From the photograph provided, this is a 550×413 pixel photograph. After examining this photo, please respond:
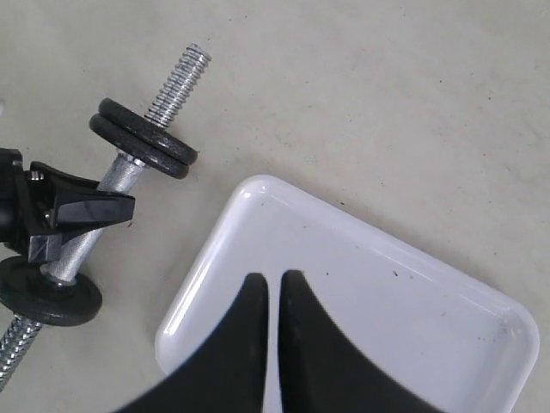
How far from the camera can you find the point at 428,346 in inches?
12.65

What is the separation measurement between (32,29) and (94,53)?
98 millimetres

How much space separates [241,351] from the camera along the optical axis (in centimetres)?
7.7

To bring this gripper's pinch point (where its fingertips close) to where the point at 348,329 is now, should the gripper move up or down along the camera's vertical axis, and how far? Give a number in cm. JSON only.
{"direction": "down", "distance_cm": 8.0}

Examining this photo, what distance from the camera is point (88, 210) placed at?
294 mm

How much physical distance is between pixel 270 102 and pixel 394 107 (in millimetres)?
111

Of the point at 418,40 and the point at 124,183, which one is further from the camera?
the point at 418,40

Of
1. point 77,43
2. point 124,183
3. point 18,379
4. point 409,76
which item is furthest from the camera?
point 77,43

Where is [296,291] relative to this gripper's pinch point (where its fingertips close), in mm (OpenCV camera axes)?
(6, -7, -17)

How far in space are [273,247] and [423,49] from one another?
212 millimetres

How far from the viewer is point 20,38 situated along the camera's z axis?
1.618ft

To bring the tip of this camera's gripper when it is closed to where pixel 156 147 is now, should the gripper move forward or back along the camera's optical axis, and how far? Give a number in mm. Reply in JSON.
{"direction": "forward", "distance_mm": 179}

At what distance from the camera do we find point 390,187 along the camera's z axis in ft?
1.149

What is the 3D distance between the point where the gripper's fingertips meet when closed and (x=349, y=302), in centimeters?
23.8

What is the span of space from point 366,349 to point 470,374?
0.074 m

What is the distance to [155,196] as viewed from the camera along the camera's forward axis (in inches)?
16.08

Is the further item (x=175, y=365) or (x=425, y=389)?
(x=175, y=365)

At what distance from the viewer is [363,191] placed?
1.166 feet

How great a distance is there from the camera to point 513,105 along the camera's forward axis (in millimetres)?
335

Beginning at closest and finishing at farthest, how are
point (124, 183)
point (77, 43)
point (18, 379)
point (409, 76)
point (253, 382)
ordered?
point (253, 382) < point (124, 183) < point (409, 76) < point (18, 379) < point (77, 43)

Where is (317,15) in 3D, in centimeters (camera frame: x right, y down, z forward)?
(4.1, -16.1, 39.5)

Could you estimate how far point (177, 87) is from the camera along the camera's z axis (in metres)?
0.348

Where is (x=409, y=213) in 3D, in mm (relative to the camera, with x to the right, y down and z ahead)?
(109, 20, 342)

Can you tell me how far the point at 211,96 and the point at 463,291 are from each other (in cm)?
27.7

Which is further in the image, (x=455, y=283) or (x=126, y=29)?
(x=126, y=29)

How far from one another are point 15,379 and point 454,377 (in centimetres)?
39.8

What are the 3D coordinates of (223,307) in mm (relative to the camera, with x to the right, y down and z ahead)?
(-44, 103, 371)
